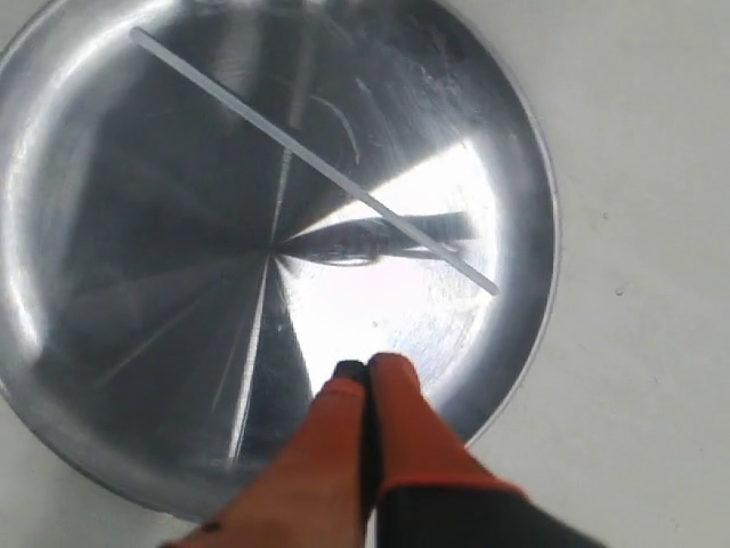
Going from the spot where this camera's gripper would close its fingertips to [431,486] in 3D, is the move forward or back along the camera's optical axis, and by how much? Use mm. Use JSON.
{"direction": "back", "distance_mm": 50}

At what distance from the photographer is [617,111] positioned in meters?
0.254

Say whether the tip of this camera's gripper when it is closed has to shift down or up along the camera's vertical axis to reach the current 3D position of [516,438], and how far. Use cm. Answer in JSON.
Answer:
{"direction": "down", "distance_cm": 5.7}

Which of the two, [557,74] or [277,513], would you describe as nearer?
[277,513]

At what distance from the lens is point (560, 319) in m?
0.267

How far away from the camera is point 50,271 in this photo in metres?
0.251

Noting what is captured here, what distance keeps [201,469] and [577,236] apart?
208 millimetres

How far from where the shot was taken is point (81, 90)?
238 mm

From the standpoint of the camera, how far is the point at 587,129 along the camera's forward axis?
10.01 inches

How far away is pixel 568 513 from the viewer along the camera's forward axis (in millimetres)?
284

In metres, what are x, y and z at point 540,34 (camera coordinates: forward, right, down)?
(0.247, 0.077, -0.095)

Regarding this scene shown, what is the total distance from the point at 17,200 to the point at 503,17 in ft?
0.734

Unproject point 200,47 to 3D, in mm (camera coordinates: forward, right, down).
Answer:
(237, -68, -86)

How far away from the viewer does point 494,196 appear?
253 millimetres

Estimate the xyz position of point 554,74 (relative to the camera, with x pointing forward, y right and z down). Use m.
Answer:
(0.250, 0.084, -0.079)

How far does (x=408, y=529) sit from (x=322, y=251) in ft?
0.647

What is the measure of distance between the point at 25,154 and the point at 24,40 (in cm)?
4.6

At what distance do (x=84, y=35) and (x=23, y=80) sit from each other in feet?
0.103

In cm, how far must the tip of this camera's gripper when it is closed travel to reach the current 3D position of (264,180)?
15.1

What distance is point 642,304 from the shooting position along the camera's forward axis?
0.879 feet

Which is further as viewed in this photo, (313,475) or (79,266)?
(79,266)

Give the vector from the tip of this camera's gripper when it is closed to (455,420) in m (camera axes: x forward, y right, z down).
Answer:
(0.145, 0.042, 0.045)

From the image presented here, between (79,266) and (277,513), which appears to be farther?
(79,266)

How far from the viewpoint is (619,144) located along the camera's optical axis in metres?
0.256

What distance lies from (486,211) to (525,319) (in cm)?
5.3
